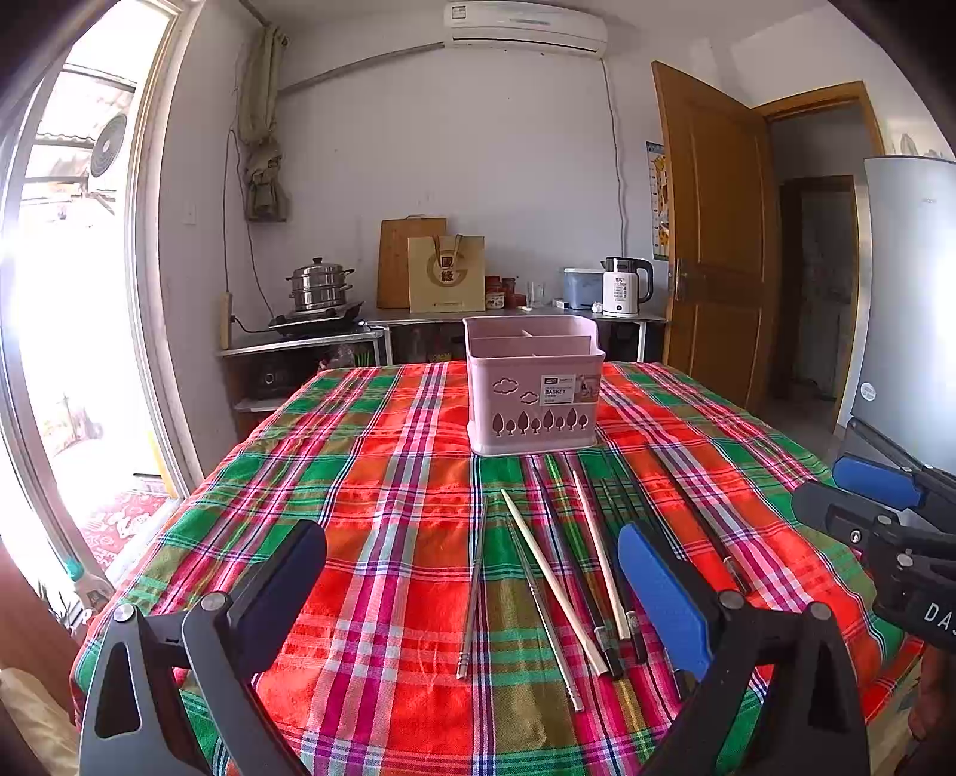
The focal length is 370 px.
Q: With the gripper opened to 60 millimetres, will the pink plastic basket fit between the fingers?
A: No
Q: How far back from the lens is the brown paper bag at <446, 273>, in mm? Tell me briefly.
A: Somewhere near 1407 millimetres.
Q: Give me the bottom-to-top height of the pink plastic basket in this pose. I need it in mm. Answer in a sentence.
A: It's 122 millimetres tall.
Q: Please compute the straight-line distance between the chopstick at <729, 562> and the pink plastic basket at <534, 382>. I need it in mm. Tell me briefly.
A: Roughly 258 millimetres.
